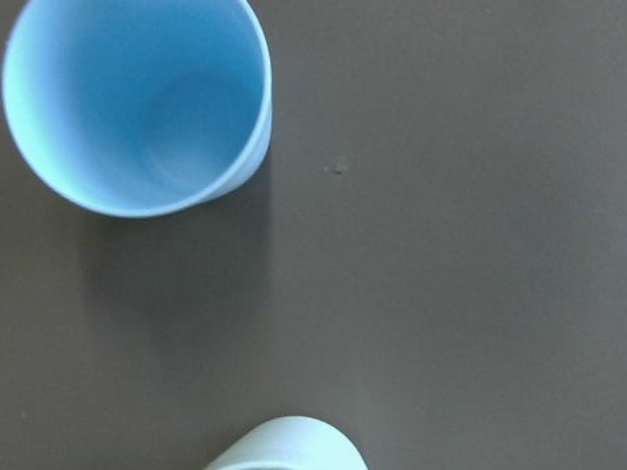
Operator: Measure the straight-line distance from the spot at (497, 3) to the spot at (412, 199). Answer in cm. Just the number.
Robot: 8.4
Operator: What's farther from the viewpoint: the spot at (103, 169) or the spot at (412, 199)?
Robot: spot at (412, 199)
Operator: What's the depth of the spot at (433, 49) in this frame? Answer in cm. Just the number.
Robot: 25.1
